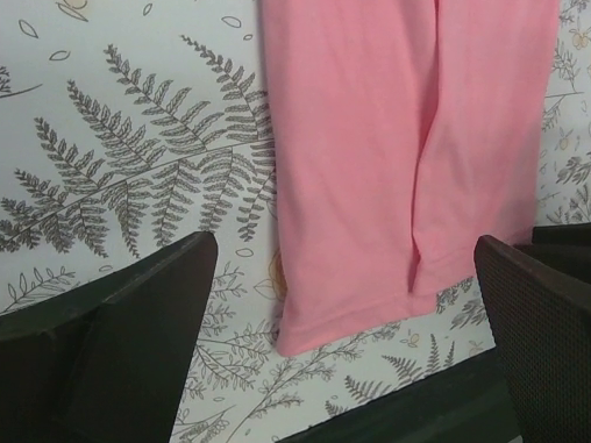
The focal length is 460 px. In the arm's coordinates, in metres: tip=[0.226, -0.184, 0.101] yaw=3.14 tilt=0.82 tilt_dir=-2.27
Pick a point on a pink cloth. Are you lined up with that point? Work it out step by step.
Pink cloth: pixel (410, 15)
Where the gripper would land if lowered straight down: (241, 184)
Error right in the picture ~ 0.096 m
Error up in the picture ~ 0.079 m
Picture right, in the arm's axes = (cos(yaw), sin(yaw)) = (cos(3.14), sin(3.14)) = (-1.000, 0.002)
Picture up, in the arm's axes = (-sin(yaw), cos(yaw)) = (-0.002, -1.000)
Move = error right * picture right + error up * picture up = 0.096 * (-1.000, 0.002) + 0.079 * (-0.002, -1.000) = (-0.096, -0.079) m
New position = tip + move = (0.226, -0.184) + (-0.096, -0.079) = (0.130, -0.263) m
Length of the move = sqrt((-0.096)**2 + (-0.079)**2) = 0.124 m
Lined up (within 0.02 m)? 0.124 >= 0.02, so no
